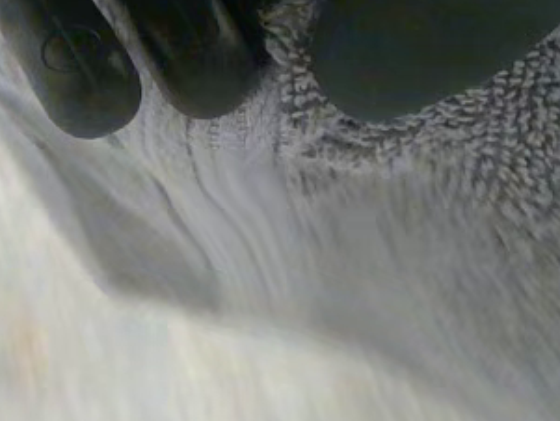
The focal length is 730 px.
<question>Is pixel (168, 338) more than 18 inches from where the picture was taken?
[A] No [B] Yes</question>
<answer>B</answer>
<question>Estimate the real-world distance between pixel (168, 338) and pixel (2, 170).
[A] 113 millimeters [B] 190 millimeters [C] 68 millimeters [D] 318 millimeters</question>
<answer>B</answer>
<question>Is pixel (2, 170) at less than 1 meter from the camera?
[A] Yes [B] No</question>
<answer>A</answer>
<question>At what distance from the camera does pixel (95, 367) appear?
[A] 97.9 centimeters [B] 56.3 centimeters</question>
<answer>B</answer>
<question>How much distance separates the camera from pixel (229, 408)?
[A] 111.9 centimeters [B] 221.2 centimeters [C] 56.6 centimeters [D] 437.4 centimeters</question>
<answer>C</answer>
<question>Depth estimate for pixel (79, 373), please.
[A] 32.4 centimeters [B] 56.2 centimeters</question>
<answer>B</answer>
